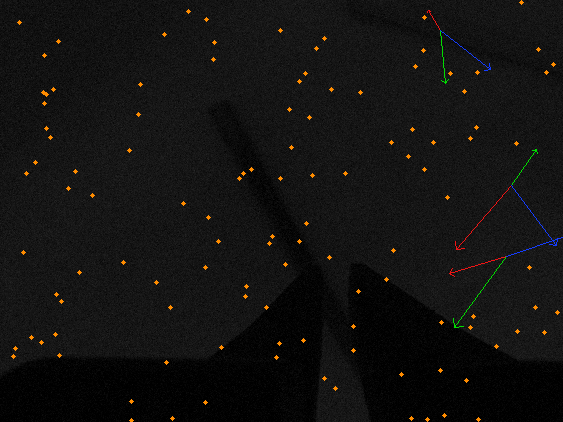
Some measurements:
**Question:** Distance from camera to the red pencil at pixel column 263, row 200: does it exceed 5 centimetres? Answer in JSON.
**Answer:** {"answer": true}

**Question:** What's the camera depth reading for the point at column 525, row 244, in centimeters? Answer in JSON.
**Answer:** {"answer_cm": 14.3}

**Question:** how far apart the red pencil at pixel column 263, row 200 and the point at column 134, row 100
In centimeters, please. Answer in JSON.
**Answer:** {"answer_cm": 5.3}

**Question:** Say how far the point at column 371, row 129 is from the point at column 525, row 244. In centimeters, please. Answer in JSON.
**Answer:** {"answer_cm": 7.6}

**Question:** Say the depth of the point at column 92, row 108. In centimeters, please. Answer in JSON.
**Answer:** {"answer_cm": 12.2}

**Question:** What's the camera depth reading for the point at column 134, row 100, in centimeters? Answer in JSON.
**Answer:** {"answer_cm": 12.3}

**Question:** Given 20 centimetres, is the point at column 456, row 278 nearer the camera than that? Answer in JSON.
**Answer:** {"answer": true}

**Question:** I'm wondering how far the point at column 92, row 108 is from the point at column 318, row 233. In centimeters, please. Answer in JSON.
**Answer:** {"answer_cm": 8.4}

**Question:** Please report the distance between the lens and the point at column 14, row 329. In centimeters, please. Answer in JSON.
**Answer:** {"answer_cm": 12.6}

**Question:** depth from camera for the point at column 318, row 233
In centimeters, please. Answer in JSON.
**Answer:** {"answer_cm": 13.4}

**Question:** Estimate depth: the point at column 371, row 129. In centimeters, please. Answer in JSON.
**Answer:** {"answer_cm": 13.2}

